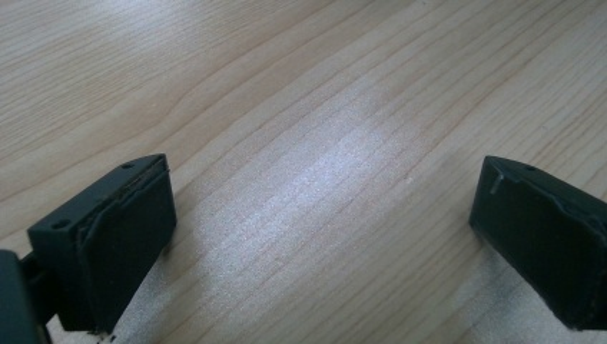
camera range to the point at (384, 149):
10.9 cm
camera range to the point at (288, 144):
10.9 cm
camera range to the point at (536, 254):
6.6 cm
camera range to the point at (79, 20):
12.9 cm
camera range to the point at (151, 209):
7.5 cm
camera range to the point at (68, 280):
5.4 cm
